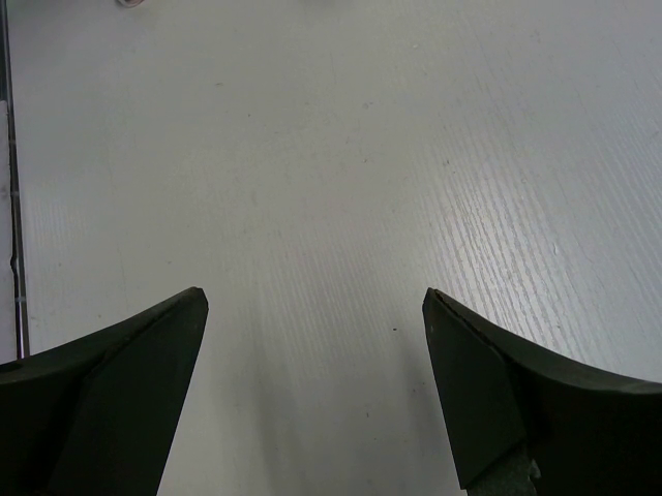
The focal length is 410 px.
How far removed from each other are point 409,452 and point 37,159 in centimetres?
38.3

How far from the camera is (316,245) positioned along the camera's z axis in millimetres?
271

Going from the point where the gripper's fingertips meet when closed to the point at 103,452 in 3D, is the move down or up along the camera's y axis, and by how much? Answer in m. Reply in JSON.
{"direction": "down", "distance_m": 0.025}

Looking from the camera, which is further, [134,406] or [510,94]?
[510,94]

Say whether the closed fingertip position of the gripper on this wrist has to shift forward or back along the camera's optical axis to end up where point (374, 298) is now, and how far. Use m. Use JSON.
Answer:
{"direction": "forward", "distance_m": 0.105}

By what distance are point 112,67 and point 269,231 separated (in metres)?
0.223

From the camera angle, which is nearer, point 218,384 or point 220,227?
point 218,384

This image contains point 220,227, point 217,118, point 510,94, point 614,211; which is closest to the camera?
point 614,211

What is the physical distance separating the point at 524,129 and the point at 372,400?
19.2 cm

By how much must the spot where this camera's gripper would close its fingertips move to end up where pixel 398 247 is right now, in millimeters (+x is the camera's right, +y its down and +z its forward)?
(49, -21, 107)

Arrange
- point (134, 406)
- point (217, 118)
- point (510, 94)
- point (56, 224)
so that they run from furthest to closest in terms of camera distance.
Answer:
1. point (56, 224)
2. point (217, 118)
3. point (510, 94)
4. point (134, 406)

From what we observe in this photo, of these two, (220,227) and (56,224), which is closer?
(220,227)

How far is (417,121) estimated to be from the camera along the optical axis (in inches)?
10.64

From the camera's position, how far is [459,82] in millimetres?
268

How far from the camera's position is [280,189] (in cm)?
28.6

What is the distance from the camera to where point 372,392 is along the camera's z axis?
24.4 cm

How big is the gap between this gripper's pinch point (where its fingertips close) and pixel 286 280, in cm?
12.5

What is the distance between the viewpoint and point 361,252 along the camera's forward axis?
262mm

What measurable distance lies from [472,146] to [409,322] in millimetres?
119

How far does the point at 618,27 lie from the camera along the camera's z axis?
9.80 inches

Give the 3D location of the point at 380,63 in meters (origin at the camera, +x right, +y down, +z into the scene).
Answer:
(0.035, -0.136, 0.286)

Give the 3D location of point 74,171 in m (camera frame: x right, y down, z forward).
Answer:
(-0.218, -0.071, 0.340)

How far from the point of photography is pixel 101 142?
1.111 feet

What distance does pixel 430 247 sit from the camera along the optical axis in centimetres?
25.2

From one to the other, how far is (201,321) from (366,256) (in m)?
0.136

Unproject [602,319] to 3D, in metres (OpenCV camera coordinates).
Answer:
(0.149, 0.036, 0.220)

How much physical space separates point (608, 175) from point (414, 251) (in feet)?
0.395
